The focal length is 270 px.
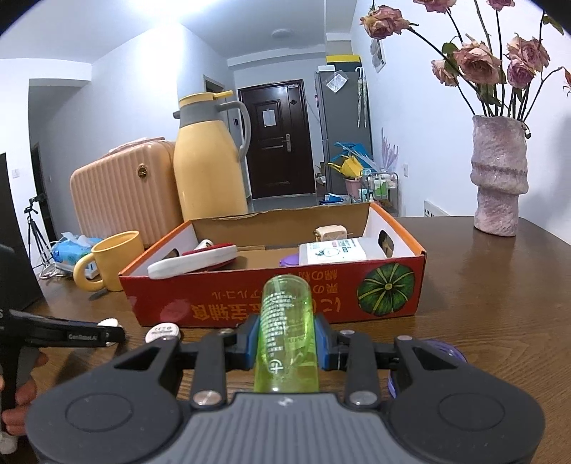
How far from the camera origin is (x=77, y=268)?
13.53 inches

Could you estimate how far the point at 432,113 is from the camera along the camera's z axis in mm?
1072

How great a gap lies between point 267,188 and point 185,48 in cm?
292.1

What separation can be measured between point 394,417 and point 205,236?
472 mm

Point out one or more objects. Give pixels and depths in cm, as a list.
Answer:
- green bottle [287,339]: 11.8 cm

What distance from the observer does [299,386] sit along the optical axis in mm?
101

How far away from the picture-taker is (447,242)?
0.421 metres

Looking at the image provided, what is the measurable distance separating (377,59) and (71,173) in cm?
400.2

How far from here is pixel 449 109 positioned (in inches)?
34.71

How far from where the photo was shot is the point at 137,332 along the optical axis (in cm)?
28.0

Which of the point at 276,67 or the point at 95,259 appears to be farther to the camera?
the point at 276,67

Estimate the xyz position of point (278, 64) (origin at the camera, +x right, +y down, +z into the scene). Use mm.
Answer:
(-147, -3413, 3778)

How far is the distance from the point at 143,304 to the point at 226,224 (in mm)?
233

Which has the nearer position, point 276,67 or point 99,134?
point 99,134

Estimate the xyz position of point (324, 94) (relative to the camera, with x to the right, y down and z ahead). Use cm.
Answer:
(42.7, -183.6, 255.7)

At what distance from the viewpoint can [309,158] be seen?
14.611ft

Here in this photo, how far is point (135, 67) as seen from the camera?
2117 mm
